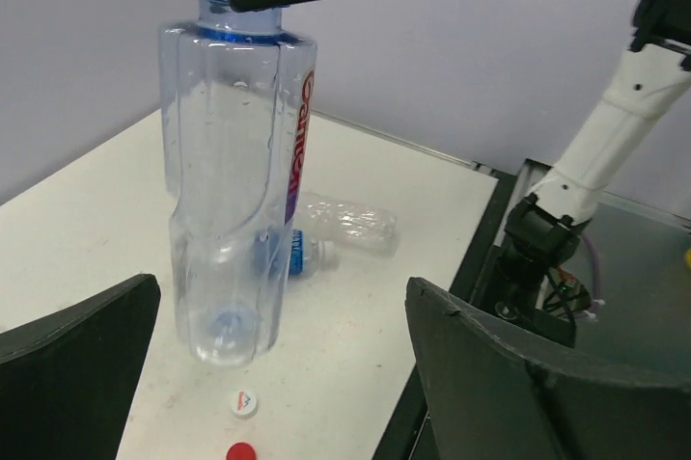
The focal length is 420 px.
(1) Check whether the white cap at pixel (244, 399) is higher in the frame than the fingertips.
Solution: no
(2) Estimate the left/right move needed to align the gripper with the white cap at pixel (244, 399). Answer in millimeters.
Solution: left: 54
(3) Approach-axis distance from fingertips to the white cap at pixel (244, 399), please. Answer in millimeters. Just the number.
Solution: 78
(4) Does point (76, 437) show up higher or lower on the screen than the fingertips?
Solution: lower
